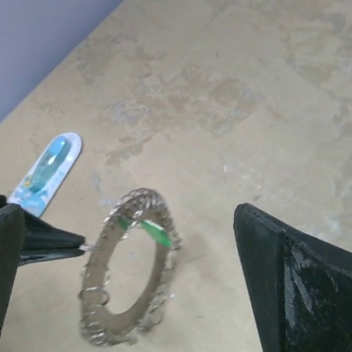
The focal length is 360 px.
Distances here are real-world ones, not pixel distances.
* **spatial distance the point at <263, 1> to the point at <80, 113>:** 12.8 inches
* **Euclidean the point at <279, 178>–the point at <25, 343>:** 13.8 inches
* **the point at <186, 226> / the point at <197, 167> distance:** 3.0 inches
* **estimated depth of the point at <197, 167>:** 17.5 inches
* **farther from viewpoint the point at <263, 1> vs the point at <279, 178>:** the point at <263, 1>
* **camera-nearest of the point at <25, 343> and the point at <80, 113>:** the point at <25, 343>
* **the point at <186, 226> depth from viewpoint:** 16.2 inches
